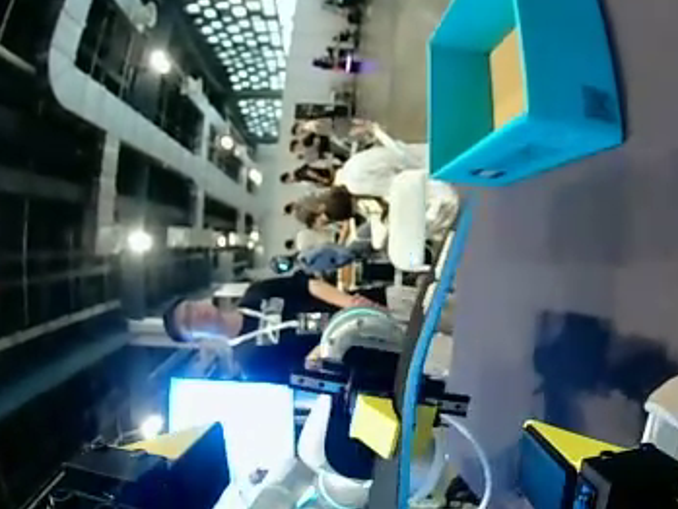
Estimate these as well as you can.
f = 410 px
I'm trying to figure out if point (224, 59) or point (445, 18) is closer to the camera. Which? Answer: point (445, 18)
For this image, determine the depth of point (181, 245). Measure in centimeters. Answer: 721 cm
Check whether point (218, 208) lies at a greater depth than point (117, 142). Answer: yes
